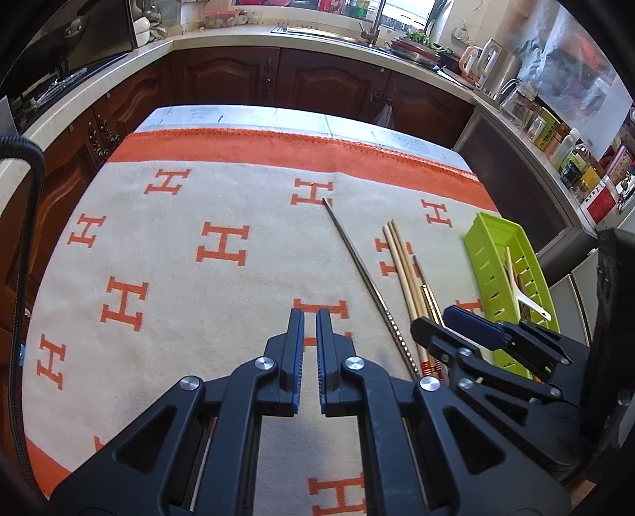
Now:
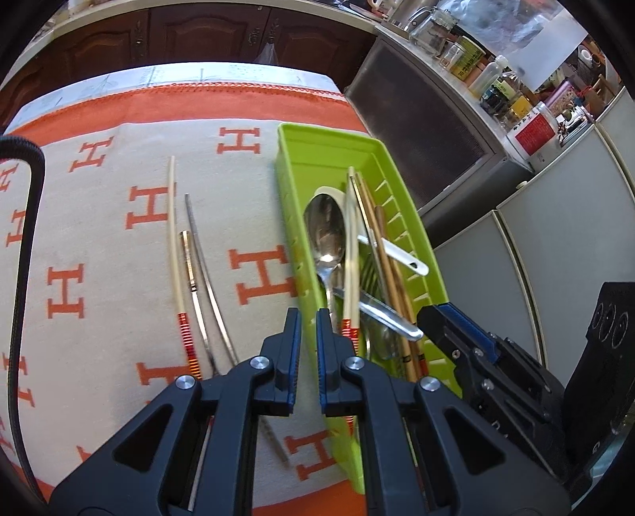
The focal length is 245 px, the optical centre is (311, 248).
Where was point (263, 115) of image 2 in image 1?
[441, 192]
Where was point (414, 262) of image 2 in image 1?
[543, 312]
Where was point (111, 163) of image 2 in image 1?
[345, 210]
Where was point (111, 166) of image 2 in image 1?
[347, 213]
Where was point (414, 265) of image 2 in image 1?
[543, 314]
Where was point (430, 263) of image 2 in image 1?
[552, 313]
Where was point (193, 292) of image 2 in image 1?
hidden
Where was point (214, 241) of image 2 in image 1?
[445, 292]
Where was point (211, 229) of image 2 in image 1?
[442, 284]
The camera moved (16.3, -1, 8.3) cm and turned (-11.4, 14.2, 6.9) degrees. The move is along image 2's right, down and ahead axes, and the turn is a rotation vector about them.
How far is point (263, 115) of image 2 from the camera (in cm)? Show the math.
Same point in image 1: (441, 192)
Lens distortion: too large to triangulate
Depth ~ 27.0 cm
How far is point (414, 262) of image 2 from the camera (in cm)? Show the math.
Same point in image 1: (543, 312)
Lens distortion: too large to triangulate
Depth ~ 19.6 cm
